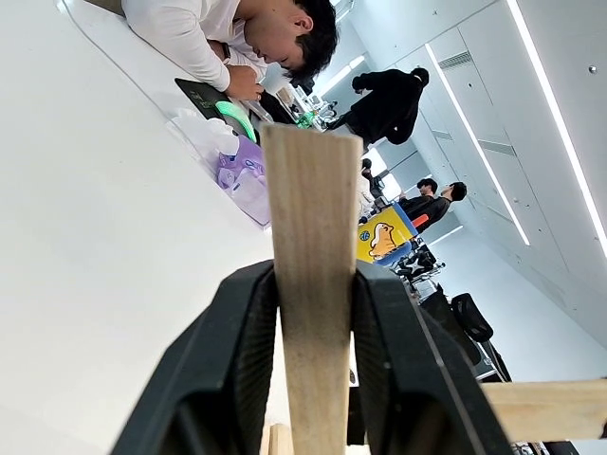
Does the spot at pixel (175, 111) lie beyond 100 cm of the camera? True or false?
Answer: False.
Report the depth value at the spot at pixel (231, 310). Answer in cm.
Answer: That's 6.7 cm.
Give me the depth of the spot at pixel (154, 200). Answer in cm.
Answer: Close to 34.1 cm.
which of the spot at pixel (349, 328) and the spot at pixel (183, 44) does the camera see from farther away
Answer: The spot at pixel (183, 44).
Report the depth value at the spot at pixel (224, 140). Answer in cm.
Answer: Roughly 47.1 cm.
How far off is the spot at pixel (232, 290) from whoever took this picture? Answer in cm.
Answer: Roughly 7.5 cm from the viewpoint.
